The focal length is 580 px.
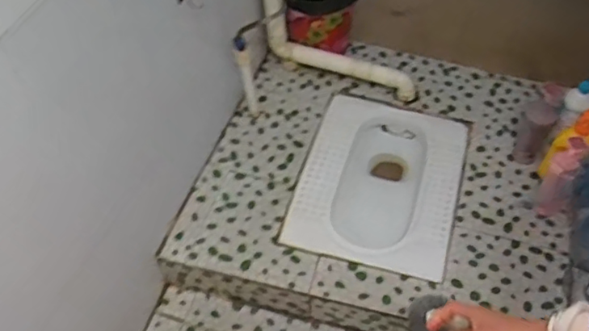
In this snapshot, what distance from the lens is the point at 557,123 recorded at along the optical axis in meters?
1.457

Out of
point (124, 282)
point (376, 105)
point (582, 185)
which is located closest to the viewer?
point (582, 185)

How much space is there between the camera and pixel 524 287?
53.90 inches

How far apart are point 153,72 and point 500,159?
38.55 inches

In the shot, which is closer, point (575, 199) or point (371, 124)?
point (575, 199)

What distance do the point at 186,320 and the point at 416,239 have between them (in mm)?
621

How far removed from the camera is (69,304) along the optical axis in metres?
1.496

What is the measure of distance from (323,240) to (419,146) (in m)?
0.498

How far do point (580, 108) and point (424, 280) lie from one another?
61.0cm

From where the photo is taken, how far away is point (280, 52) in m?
1.781

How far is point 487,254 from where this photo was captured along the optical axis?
1.429 metres

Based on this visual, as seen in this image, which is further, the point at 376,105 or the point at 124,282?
the point at 376,105

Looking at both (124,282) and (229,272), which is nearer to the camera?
(229,272)

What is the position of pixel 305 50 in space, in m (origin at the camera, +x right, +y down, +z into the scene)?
(0.037, -0.343, 1.749)

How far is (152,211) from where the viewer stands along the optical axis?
161.1 cm

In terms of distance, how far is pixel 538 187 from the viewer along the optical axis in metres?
1.547

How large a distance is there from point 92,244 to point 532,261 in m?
1.127

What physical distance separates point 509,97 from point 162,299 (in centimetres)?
118.0

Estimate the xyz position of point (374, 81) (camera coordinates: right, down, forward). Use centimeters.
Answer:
(24.6, -25.7, 174.2)

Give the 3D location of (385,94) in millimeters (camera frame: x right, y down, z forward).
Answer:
(281, -218, 1740)

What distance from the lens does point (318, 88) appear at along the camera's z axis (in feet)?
5.818

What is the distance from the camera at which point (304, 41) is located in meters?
1.750

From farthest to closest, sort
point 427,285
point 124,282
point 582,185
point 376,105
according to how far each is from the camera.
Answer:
point 376,105, point 124,282, point 427,285, point 582,185
